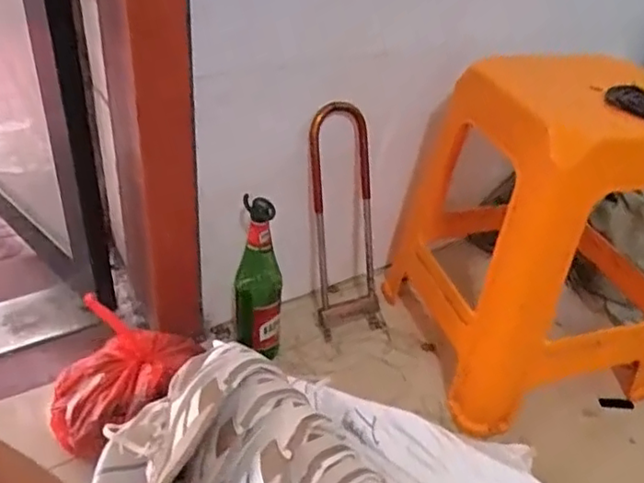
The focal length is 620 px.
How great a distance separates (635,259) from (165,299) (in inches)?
35.44

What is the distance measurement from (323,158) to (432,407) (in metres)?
0.427

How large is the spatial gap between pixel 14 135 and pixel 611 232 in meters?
1.302

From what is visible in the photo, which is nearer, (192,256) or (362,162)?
(362,162)

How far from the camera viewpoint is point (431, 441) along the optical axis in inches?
29.79

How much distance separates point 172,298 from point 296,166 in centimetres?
41.6

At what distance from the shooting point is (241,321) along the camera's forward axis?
0.939 meters

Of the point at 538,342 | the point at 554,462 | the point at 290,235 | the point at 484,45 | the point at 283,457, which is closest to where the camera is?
the point at 283,457

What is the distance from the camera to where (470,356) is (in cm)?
90.2

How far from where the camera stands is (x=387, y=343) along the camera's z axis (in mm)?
1079

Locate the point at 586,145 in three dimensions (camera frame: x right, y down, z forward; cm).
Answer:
(32.1, -11.6, 74.3)

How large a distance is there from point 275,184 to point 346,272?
0.730 feet

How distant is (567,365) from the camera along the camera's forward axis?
2.960 ft

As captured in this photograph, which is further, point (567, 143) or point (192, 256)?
point (192, 256)

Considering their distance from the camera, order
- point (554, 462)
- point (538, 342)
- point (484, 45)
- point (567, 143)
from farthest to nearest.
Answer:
point (484, 45)
point (554, 462)
point (538, 342)
point (567, 143)

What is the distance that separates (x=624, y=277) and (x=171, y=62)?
0.870m

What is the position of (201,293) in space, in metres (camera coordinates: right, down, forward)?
(-0.232, 0.101, 1.212)

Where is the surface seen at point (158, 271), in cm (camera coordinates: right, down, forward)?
(-32.7, 6.1, 125.7)

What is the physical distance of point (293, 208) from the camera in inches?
42.61

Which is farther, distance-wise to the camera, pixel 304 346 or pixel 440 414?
pixel 304 346

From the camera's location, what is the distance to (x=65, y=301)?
3.389 ft

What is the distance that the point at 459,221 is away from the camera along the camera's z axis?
1118mm

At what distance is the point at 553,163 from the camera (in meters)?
0.763
